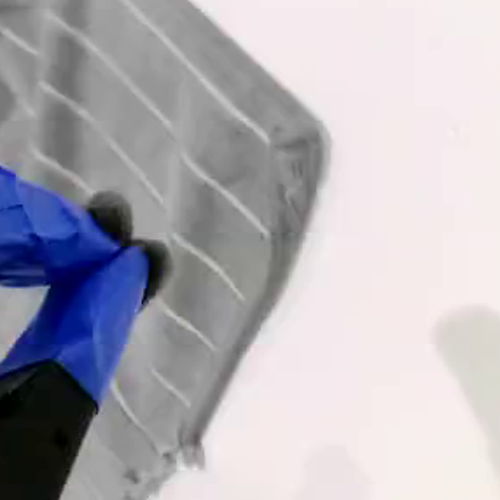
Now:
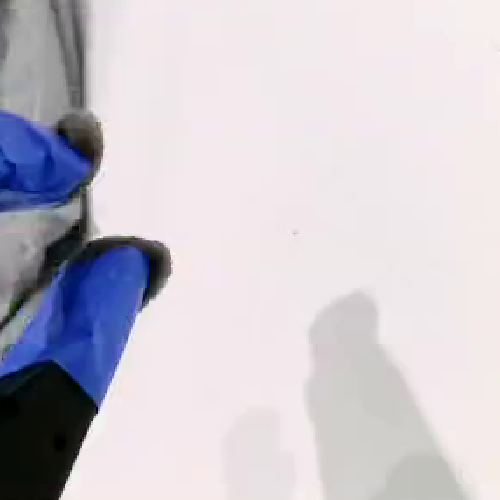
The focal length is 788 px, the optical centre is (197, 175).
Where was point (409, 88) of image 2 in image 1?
out of view
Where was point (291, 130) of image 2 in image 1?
[426, 30]
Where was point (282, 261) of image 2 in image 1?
[452, 153]
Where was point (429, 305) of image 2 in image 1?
out of view
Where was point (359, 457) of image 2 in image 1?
out of view
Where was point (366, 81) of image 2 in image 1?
out of view
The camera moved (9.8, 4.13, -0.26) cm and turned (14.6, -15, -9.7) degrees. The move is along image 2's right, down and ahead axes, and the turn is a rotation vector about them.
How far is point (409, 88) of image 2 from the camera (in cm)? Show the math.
Same point in image 1: out of view, so can't triangulate
Depth ≈ 16.6 cm
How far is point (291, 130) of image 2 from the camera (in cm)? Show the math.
Same point in image 1: (426, 30)
Lens distortion: small
Without the rotation = (426, 30) rotated by (-14.6, 15, 9.7) degrees = (678, 292)
Disparity in x = 678 - 291 = 387 px
Pixels from centre = 678 - 197 = 481 px
Depth = (focal length · move right - pixels from centre · move ahead) / disparity = (788 · 9.8 - 481 · (-0.26)) / 387 = (7722.4 - (-125.06)) / 387 = 7847.46 / 387 = 20.3 cm
